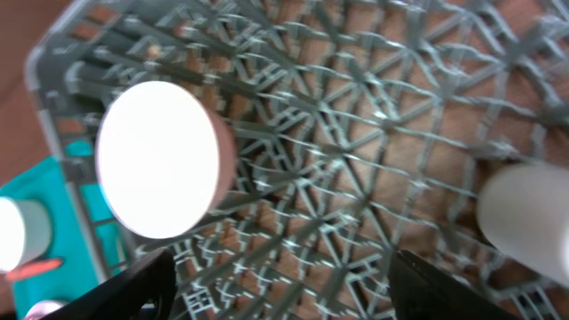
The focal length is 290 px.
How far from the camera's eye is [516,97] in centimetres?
23.9

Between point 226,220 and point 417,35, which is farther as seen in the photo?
point 226,220

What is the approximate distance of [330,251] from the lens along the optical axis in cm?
29.5

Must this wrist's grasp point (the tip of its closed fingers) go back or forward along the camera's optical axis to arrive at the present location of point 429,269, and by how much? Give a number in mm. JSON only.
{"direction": "back", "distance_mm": 19}

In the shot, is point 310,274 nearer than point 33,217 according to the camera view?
Yes

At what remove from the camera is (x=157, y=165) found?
22.1 cm

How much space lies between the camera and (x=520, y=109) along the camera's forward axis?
231 millimetres

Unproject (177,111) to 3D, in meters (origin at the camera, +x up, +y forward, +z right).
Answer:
(0.035, 0.211, -0.077)

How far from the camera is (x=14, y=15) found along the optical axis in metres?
0.50

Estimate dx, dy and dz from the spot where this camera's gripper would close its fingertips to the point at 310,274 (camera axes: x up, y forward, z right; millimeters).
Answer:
(-88, 213, 31)

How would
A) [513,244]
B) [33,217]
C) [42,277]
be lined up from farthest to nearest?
[42,277], [33,217], [513,244]

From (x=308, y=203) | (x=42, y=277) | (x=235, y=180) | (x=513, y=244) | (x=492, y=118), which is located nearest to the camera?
(x=513, y=244)

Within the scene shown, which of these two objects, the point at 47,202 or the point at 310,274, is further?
the point at 47,202

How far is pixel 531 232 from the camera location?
0.16 m

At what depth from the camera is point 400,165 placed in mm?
274

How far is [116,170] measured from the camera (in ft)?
0.77

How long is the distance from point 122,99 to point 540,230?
0.29 meters

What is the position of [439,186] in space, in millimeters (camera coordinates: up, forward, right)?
(-25, 261, 143)

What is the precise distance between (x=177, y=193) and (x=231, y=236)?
0.506 ft

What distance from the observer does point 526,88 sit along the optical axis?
0.24 meters

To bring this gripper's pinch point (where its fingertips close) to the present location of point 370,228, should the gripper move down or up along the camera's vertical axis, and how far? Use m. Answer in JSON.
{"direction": "down", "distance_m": 0.033}

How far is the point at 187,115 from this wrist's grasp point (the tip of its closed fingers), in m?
0.15

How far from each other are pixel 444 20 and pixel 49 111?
0.43 m

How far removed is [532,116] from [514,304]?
0.505 ft

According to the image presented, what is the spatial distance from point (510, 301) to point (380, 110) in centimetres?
19.3

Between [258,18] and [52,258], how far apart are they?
0.52m

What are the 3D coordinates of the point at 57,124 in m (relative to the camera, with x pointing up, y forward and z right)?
(0.041, 0.337, -0.265)
